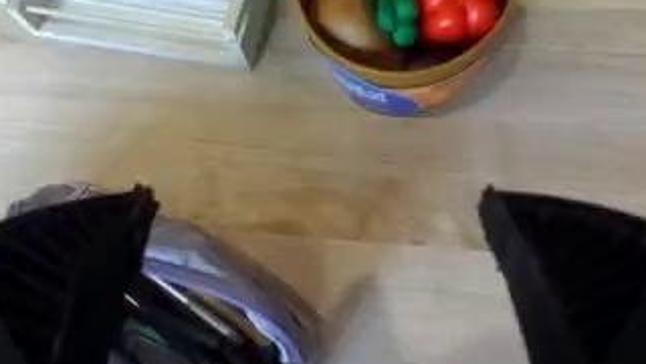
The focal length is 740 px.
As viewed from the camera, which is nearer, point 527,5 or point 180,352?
point 180,352

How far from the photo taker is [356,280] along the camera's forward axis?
501 millimetres

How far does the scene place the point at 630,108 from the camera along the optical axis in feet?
1.67

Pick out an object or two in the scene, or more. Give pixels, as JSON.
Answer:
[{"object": "bag", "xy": [210, 310]}]

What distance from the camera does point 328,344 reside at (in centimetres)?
49.2

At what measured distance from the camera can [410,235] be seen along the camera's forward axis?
504 mm

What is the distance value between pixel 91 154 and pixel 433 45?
265 millimetres

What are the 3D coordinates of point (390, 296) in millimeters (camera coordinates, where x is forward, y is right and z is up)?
(495, 44, -75)

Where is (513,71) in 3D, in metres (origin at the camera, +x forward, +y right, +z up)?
(0.526, 0.136, 0.079)

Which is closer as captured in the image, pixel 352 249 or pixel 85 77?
pixel 352 249

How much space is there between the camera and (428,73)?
42.7 cm

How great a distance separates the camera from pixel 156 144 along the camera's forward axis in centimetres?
54.3

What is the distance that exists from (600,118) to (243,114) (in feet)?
0.82

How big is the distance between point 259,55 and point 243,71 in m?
0.02

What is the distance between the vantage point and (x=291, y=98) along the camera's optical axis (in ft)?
1.77

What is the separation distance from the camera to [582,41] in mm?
527

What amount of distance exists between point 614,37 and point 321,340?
0.29 metres

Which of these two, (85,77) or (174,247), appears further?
(85,77)
